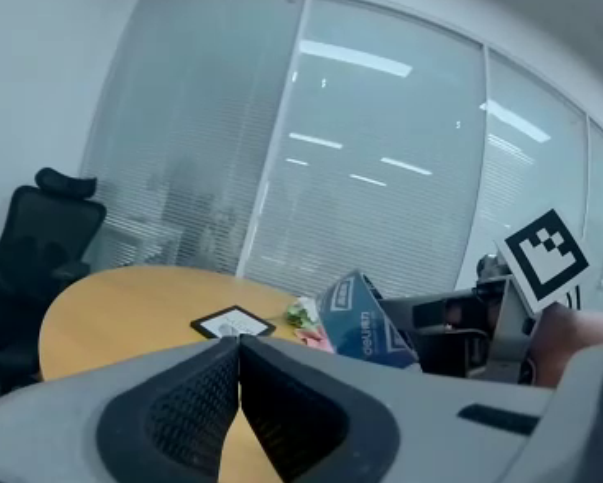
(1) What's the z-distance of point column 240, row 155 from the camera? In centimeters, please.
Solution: 110.9 centimeters
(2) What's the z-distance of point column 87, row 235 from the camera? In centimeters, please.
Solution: 87.4 centimeters
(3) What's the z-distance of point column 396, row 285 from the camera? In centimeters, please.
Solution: 123.3 centimeters
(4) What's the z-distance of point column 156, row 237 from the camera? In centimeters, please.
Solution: 111.1 centimeters
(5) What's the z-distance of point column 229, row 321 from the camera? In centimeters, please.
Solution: 66.6 centimeters
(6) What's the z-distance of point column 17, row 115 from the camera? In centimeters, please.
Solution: 58.5 centimeters
